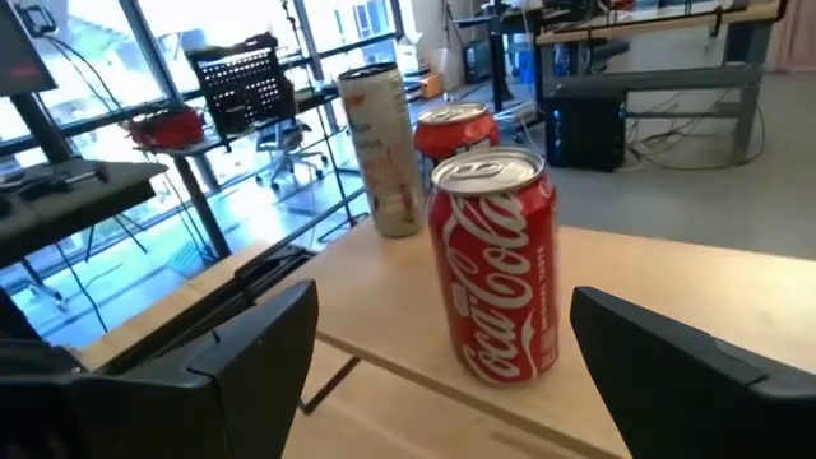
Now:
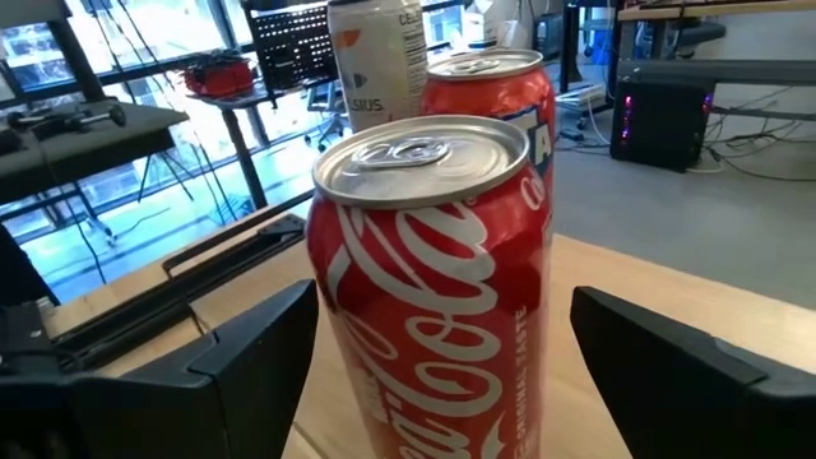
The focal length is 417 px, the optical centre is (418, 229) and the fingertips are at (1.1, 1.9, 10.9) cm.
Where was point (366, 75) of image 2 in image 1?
[370, 124]
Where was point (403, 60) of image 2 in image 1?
[395, 111]
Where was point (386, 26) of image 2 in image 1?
[382, 90]
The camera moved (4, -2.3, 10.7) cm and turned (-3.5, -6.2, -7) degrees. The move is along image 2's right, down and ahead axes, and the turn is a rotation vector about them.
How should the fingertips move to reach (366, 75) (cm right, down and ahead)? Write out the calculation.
Same point in image 1: (370, 124)
Lens distortion: small
Without the rotation = (370, 124) rotated by (3.5, 6.2, 7) degrees = (430, 95)
Parallax in x = 430 - 366 = 64 px
Pixels from centre = 430 - 418 = 12 px
Depth = (focal length * move right - pixels from centre * move ahead) / parallax = (417 * 4 - 12 * 10.7) / 64 = (1668 - 128.4) / 64 = 1539.6 / 64 = 24.1 cm
Right of the camera = (x - centre x) * depth / focal length = (366 - 418) * 24.1 / 417 = -3.0 cm
Down from the camera = (y - centre y) * depth / focal length = (75 - 229) * 24.1 / 417 = -8.9 cm
From the fingertips = (right, down, depth) - fingertips = (-3.0, -8.9, 24.1) - (1.1, 1.9, 10.9) = (-4.1, -10.8, 13.2) cm
Between the fingers? no
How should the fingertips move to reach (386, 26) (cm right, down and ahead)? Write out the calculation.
Same point in image 1: (382, 90)
Lens distortion: small
Without the rotation = (382, 90) rotated by (3.5, 6.2, 7) degrees = (446, 61)
Parallax in x = 446 - 386 = 60 px
Pixels from centre = 446 - 418 = 28 px
Depth = (focal length * move right - pixels from centre * move ahead) / parallax = (417 * 4 - 28 * 10.7) / 60 = (1668 - 299.6) / 60 = 1368.4 / 60 = 22.8 cm
Right of the camera = (x - centre x) * depth / focal length = (386 - 418) * 22.8 / 417 = -1.7 cm
Down from the camera = (y - centre y) * depth / focal length = (26 - 229) * 22.8 / 417 = -11.1 cm
From the fingertips = (right, down, depth) - fingertips = (-1.7, -11.1, 22.8) - (1.1, 1.9, 10.9) = (-2.8, -13.0, 11.9) cm
Between the fingers? no
